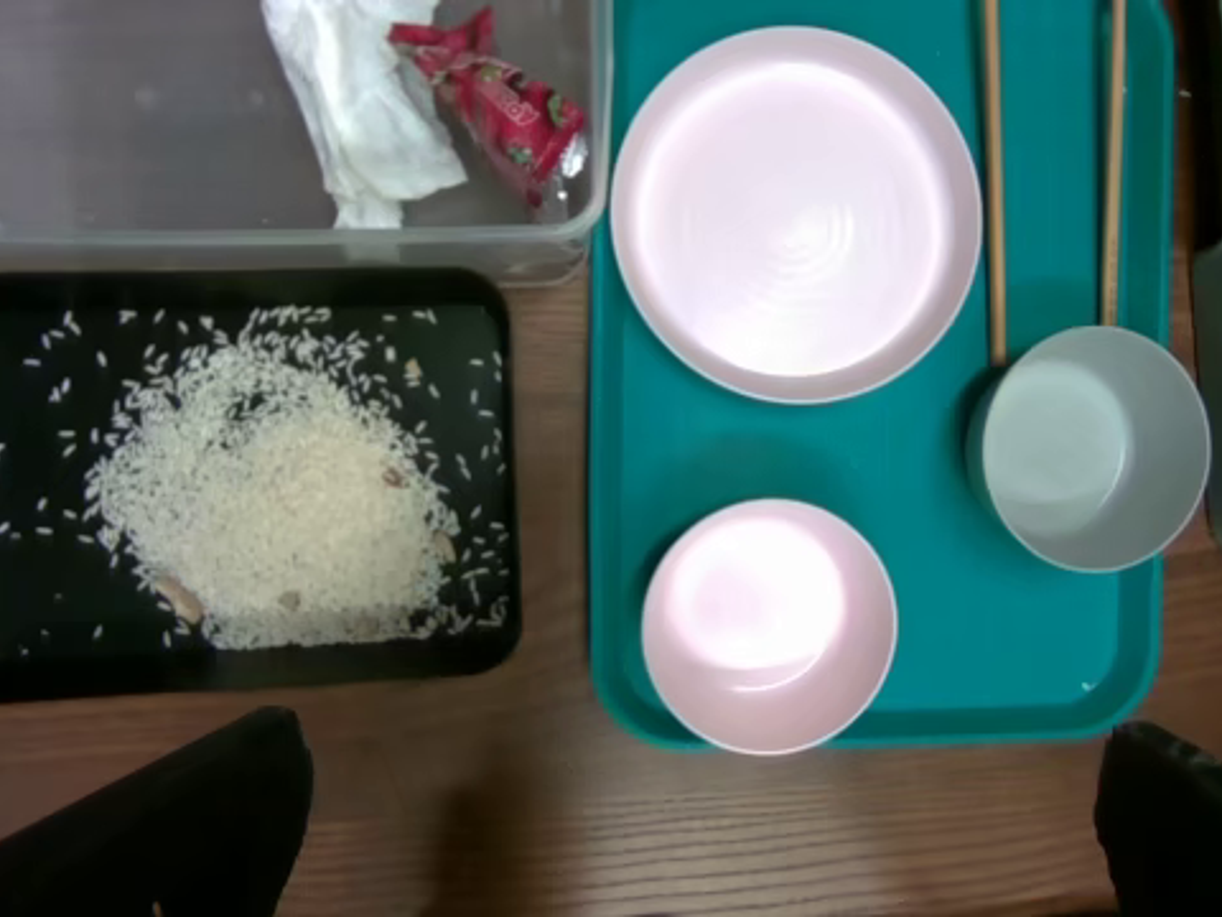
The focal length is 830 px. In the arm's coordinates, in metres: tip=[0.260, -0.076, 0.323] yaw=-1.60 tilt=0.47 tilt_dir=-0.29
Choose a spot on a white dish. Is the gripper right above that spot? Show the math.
White dish: at (770, 607)
Where the gripper would land: (622, 523)
Offset right in the picture ≈ 0.073 m
Offset up in the picture ≈ -0.041 m
Picture right, in the arm's axes = (cos(yaw), sin(yaw)) = (cos(-1.60), sin(-1.60)) = (-0.029, -1.000)
Picture up, in the arm's axes = (-sin(yaw), cos(yaw)) = (1.000, -0.029)
Move = offset right × picture right + offset up × picture up = 0.073 × (-0.029, -1.000) + (-0.041) × (1.000, -0.029) = (-0.043, -0.072) m
Target = tip + move = (0.260, -0.076) + (-0.043, -0.072) = (0.217, -0.148) m
Distance to move = √((-0.043)² + (-0.072)²) = 0.084 m
Lined up (within 0.02 m)? 0.084 ≥ 0.02, so no
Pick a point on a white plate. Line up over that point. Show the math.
White plate: at (798, 194)
Where the gripper would land: (622, 523)
Offset right in the picture ≈ 0.087 m
Offset up in the picture ≈ 0.170 m
Picture right, in the arm's axes = (cos(yaw), sin(yaw)) = (cos(-1.60), sin(-1.60)) = (-0.029, -1.000)
Picture up, in the arm's axes = (-sin(yaw), cos(yaw)) = (1.000, -0.029)
Move = offset right × picture right + offset up × picture up = 0.087 × (-0.029, -1.000) + 0.170 × (1.000, -0.029) = (0.167, -0.092) m
Target = tip + move = (0.260, -0.076) + (0.167, -0.092) = (0.427, -0.168) m
Distance to move = √(0.167² + (-0.092)²) = 0.191 m
Lined up before the move (within 0.02 m)? 0.191 ≥ 0.02, so no
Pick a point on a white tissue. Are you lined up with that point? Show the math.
White tissue: at (385, 154)
Where the gripper would land: (622, 523)
Offset right in the picture ≈ -0.111 m
Offset up in the picture ≈ 0.172 m
Picture right, in the arm's axes = (cos(yaw), sin(yaw)) = (cos(-1.60), sin(-1.60)) = (-0.029, -1.000)
Picture up, in the arm's axes = (-sin(yaw), cos(yaw)) = (1.000, -0.029)
Move = offset right × picture right + offset up × picture up = -0.111 × (-0.029, -1.000) + 0.172 × (1.000, -0.029) = (0.175, 0.106) m
Target = tip + move = (0.260, -0.076) + (0.175, 0.106) = (0.435, 0.030) m
Distance to move = √(0.175² + 0.106²) = 0.205 m
Lined up (within 0.02 m)? 0.205 ≥ 0.02, so no
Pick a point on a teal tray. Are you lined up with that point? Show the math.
Teal tray: at (1024, 663)
Where the gripper would land: (622, 523)
Offset right in the picture ≈ 0.217 m
Offset up in the picture ≈ -0.076 m
Picture right, in the arm's axes = (cos(yaw), sin(yaw)) = (cos(-1.60), sin(-1.60)) = (-0.029, -1.000)
Picture up, in the arm's axes = (-sin(yaw), cos(yaw)) = (1.000, -0.029)
Move = offset right × picture right + offset up × picture up = 0.217 × (-0.029, -1.000) + (-0.076) × (1.000, -0.029) = (-0.082, -0.215) m
Target = tip + move = (0.260, -0.076) + (-0.082, -0.215) = (0.178, -0.291) m
Distance to move = √((-0.082)² + (-0.215)²) = 0.230 m
Lined up (within 0.02 m)? 0.230 ≥ 0.02, so no
